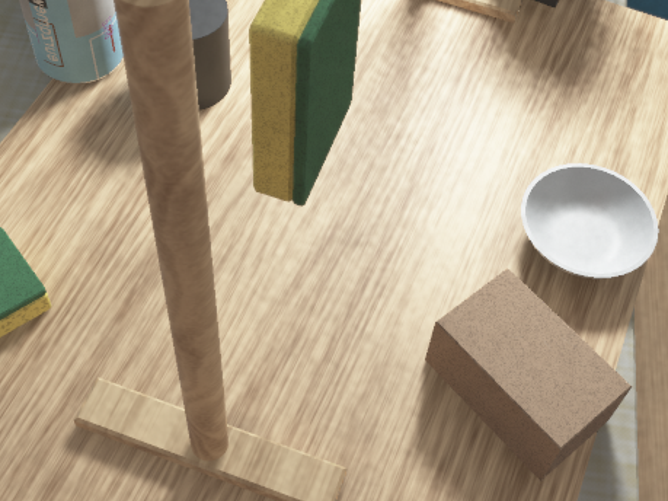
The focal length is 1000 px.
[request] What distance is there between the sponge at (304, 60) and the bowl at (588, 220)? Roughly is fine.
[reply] 35 centimetres.
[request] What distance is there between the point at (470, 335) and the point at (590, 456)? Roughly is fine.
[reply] 11 centimetres.
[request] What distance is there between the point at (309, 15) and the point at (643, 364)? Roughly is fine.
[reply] 112 centimetres.
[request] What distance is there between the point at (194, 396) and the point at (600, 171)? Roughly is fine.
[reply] 34 centimetres.
